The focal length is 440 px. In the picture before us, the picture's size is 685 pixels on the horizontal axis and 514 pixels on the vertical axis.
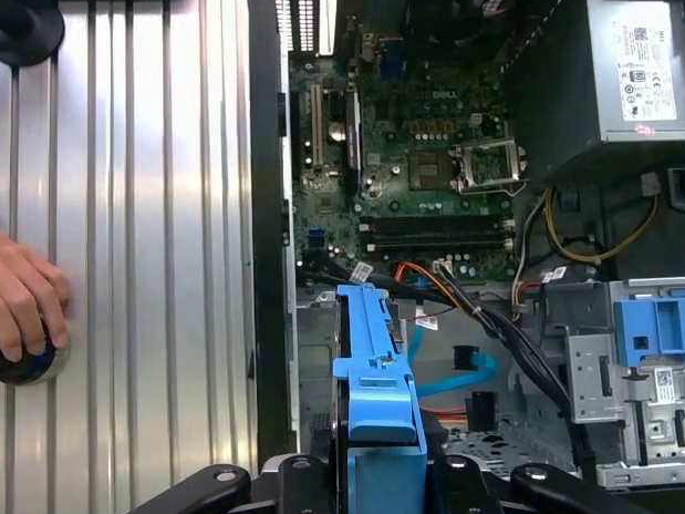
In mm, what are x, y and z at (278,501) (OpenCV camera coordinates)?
(-15, 55, 98)

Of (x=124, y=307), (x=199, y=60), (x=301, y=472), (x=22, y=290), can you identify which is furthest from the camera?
(x=199, y=60)

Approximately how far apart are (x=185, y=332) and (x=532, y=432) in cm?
35.7

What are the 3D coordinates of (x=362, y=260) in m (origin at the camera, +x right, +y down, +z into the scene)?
(0.020, 0.004, 0.442)

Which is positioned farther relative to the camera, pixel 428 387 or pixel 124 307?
pixel 124 307

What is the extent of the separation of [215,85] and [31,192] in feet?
0.732

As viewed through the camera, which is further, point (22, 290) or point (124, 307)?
point (124, 307)

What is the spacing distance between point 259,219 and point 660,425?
31.1 centimetres

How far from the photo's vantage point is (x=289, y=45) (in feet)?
1.462

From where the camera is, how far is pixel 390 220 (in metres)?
0.449

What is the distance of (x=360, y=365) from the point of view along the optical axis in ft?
0.465

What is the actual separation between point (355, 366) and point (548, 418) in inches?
13.52

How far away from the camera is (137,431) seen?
17.20 inches

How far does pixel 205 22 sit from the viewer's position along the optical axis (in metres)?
0.491

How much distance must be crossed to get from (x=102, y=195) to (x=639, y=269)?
0.546 metres

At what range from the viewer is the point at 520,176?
44.6cm

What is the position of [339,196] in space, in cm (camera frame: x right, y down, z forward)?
(-0.3, -6.2, 45.4)

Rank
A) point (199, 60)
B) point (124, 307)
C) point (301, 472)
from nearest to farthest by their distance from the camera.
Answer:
1. point (301, 472)
2. point (124, 307)
3. point (199, 60)

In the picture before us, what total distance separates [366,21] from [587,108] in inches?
8.22

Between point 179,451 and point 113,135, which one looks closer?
point 179,451

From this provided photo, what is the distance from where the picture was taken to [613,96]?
33.2 cm

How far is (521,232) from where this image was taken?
1.520 feet

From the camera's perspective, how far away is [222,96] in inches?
18.95
